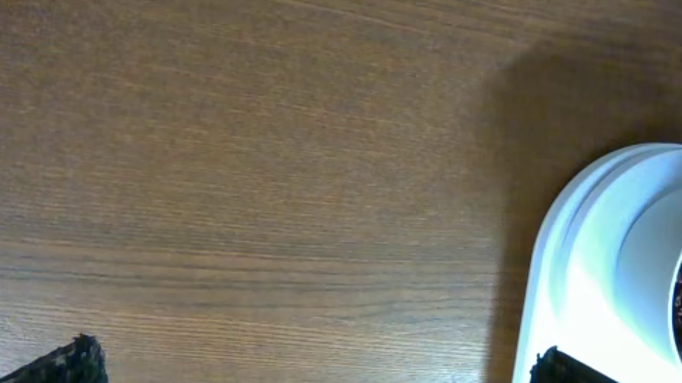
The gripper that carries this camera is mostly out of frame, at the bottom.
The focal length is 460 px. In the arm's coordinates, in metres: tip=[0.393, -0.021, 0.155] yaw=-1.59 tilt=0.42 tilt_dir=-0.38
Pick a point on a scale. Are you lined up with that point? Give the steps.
Scale: at (571, 321)
Going straight down, the gripper lands at: (279, 251)
Offset right in the image ≈ 0.160 m
Offset up in the image ≈ -0.037 m
Image right, in the arm's axes = (cos(yaw), sin(yaw)) = (cos(-1.59), sin(-1.59)) = (-0.019, -1.000)
Image up, in the arm's axes = (-sin(yaw), cos(yaw)) = (1.000, -0.019)
Move = offset right · image right + offset up · image up = 0.160 · (-0.019, -1.000) + (-0.037) · (1.000, -0.019) = (-0.040, -0.159) m
Target = tip + move = (0.393, -0.021) + (-0.040, -0.159) = (0.353, -0.180) m
Length of the move = √((-0.040)² + (-0.159)²) = 0.164 m
Lined up (within 0.02 m)? 0.164 ≥ 0.02, so no
